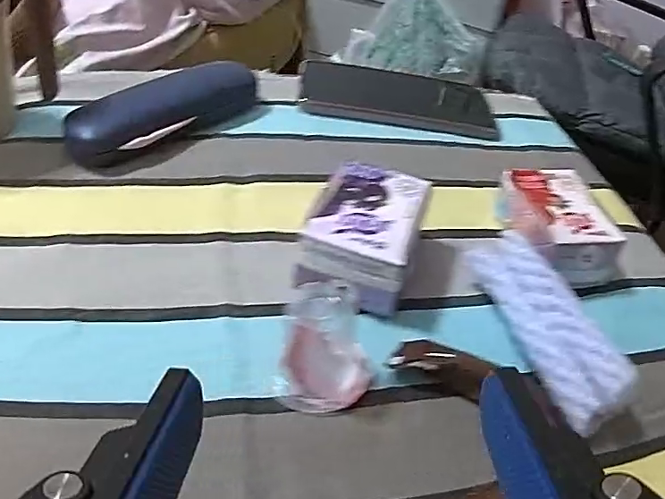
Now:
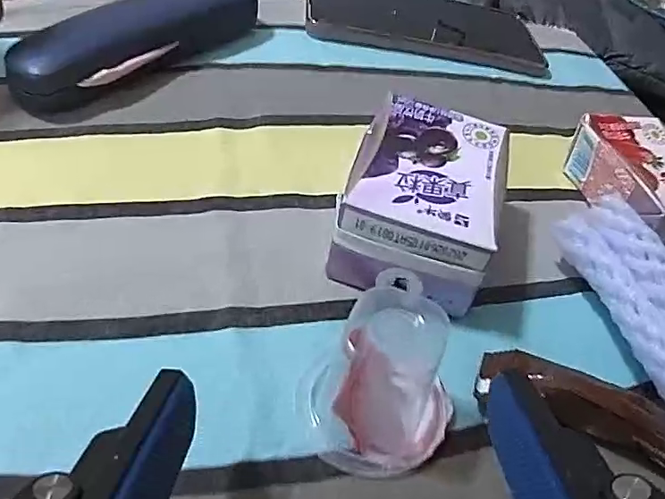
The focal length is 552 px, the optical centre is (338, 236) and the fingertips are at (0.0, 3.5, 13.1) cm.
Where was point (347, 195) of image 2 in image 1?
[303, 228]
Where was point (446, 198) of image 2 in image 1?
[372, 231]
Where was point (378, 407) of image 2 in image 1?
[316, 368]
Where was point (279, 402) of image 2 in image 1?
[253, 366]
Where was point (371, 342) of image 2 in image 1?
[309, 320]
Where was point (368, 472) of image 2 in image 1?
[309, 410]
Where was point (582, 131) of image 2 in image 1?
[503, 183]
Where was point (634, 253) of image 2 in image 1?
[521, 271]
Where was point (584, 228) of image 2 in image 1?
[487, 255]
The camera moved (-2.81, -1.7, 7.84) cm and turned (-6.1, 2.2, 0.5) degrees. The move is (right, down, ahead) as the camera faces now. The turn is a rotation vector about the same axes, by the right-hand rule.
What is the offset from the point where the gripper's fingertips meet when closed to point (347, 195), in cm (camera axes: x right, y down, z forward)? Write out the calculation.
Same point in image 1: (303, 228)
Lens distortion: small
With the camera's turn undone = (303, 228) rotated by (6.1, -2.2, -0.5) degrees = (281, 169)
Parallax in x = 281 − 347 = -66 px
Pixels from centre = 281 − 338 = -57 px
Depth = (focal length × move right − pixels from centre × move ahead) ÷ parallax = (552 × (-2.81) − (-57) × 7.84) ÷ (-66) = (-1551.12 − (-446.88)) ÷ (-66) = -1104.24 ÷ (-66) = 16.7 cm
Right of the camera = (x − centre x) × depth ÷ focal length = (347 − 338) × 16.7 ÷ 552 = 0.3 cm
Down from the camera = (y − centre y) × depth ÷ focal length = (195 − 236) × 16.7 ÷ 552 = -1.2 cm
From the fingertips = (right, down, depth) − fingertips = (0.3, -1.2, 16.7) − (0.0, 3.5, 13.1) = (0.3, -4.7, 3.6) cm
If I closed now, would that point be between the fingertips? no
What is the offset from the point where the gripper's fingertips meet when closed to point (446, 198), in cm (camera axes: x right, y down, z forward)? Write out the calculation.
Same point in image 1: (372, 231)
Lens distortion: small
With the camera's turn undone = (372, 231) rotated by (6.1, -2.2, -0.5) degrees = (351, 172)
Parallax in x = 351 − 446 = -95 px
Pixels from centre = 351 − 338 = 13 px
Depth = (focal length × move right − pixels from centre × move ahead) ÷ parallax = (552 × (-2.81) − 13 × 7.84) ÷ (-95) = (-1551.12 − 101.92) ÷ (-95) = -1653.04 ÷ (-95) = 17.4 cm
Right of the camera = (x − centre x) × depth ÷ focal length = (446 − 338) × 17.4 ÷ 552 = 3.4 cm
Down from the camera = (y − centre y) × depth ÷ focal length = (198 − 236) × 17.4 ÷ 552 = -1.2 cm
From the fingertips = (right, down, depth) − fingertips = (3.4, -1.2, 17.4) − (0.0, 3.5, 13.1) = (3.4, -4.7, 4.3) cm
If I closed now, would that point be between the fingertips? no
